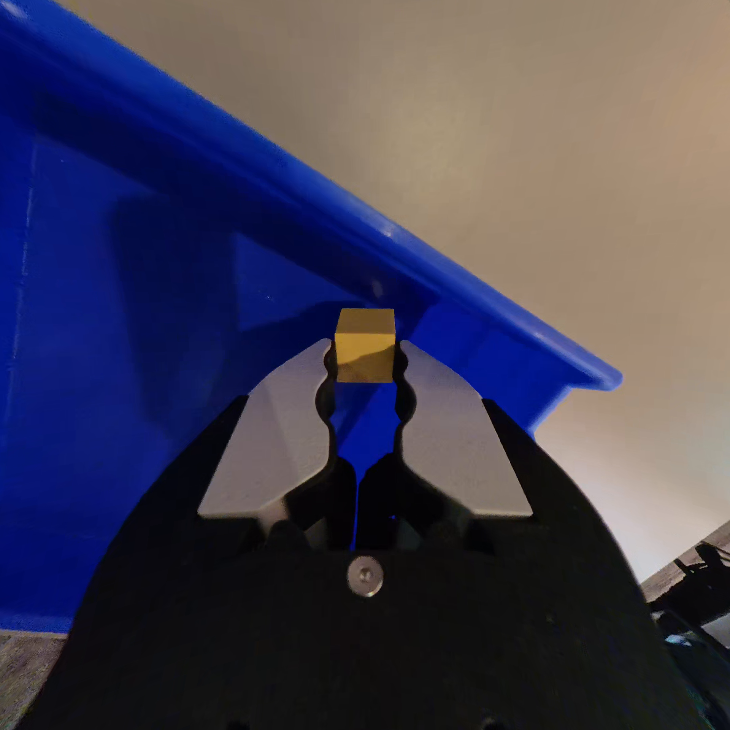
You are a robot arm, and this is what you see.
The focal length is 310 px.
depth reading for the spot at pixel [347, 169]:
14.1 centimetres
the spot at pixel [321, 186] ↔ the spot at pixel [25, 394] distance:
21.3 centimetres
the spot at pixel [578, 139] distance from lens:
14.9 centimetres
depth to the spot at pixel [227, 70]:
12.0 centimetres
